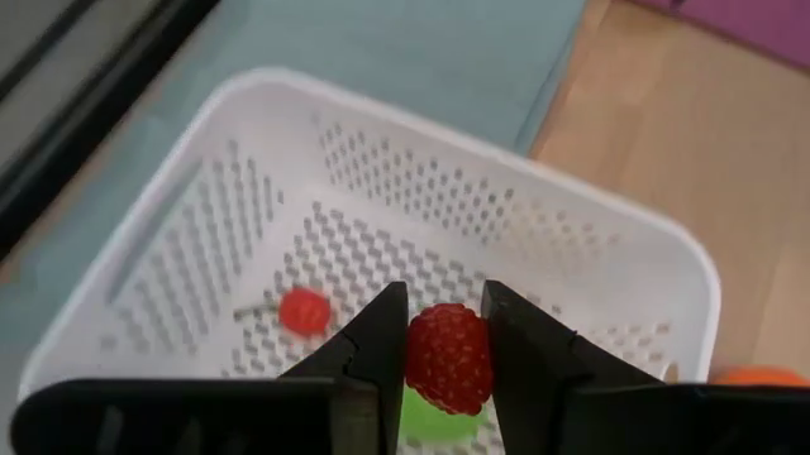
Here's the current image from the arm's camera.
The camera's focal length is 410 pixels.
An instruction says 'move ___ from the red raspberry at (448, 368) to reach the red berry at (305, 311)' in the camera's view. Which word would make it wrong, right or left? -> Right
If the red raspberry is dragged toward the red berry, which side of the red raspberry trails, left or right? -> Right
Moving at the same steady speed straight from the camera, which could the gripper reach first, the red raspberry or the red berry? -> The red raspberry
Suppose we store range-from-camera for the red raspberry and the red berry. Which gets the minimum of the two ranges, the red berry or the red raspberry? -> The red raspberry
